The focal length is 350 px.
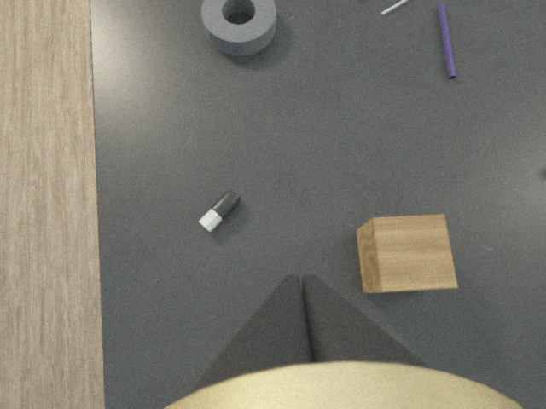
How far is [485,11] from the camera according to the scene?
35.4cm

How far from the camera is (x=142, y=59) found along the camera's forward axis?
33.8cm

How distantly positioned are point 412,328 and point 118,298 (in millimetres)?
236

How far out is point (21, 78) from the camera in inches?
44.55

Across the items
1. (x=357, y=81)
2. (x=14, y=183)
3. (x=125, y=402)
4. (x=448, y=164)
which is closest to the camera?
(x=125, y=402)

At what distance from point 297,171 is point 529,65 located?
25.2 centimetres

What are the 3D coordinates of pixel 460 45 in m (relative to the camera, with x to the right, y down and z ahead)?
(0.185, -0.157, 0.344)

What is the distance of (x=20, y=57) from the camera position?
1.152 m

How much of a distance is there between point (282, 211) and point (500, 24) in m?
0.294

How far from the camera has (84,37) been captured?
1.174 metres

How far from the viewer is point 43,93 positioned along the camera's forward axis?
1118 mm

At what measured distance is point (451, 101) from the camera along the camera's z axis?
1.075ft

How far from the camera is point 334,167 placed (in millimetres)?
310

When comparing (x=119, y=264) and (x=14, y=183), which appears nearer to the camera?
(x=119, y=264)

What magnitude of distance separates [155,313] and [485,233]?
28.1 cm

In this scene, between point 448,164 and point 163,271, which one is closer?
point 163,271

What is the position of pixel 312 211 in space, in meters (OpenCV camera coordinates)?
(0.034, 0.006, 0.300)

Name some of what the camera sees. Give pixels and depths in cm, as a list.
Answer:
- plug (220, 210): 28.5 cm
- block (405, 254): 23.9 cm
